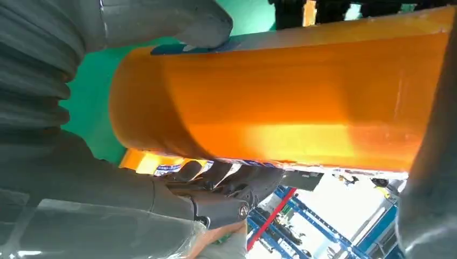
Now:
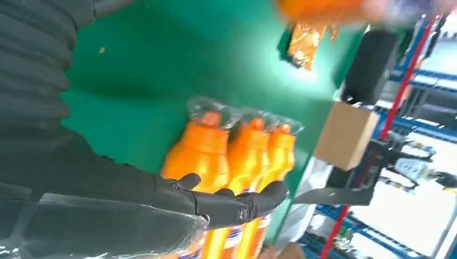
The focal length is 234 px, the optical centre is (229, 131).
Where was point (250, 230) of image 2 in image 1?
hidden
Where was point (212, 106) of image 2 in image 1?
moved
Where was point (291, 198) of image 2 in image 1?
hidden
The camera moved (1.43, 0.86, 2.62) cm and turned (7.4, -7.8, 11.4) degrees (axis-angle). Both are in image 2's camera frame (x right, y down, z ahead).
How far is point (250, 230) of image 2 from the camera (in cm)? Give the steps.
In image 1: hidden, so can't triangulate
Estimated depth ≈ 42.6 cm
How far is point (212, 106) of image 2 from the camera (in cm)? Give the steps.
In image 1: it moved, so can't triangulate
Estimated depth ≈ 25.7 cm
